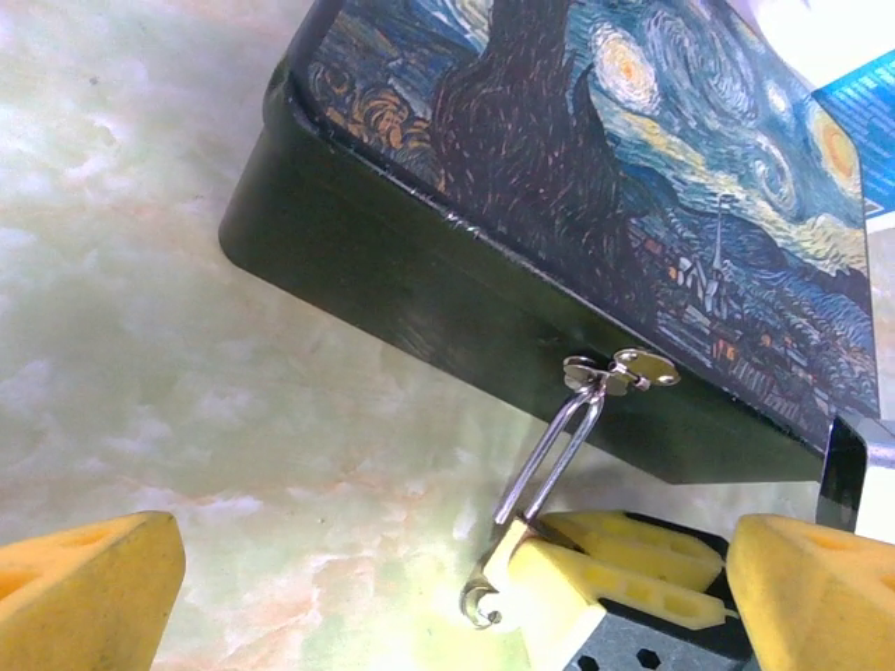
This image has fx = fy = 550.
Lining up with the painted tin box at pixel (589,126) — what's the left/right and up/down move for the gripper? -> Right: 3.8cm, up: 4.8cm.
How far must I push the gripper forward so the fingertips line up with the painted tin box? -> 10.1cm.
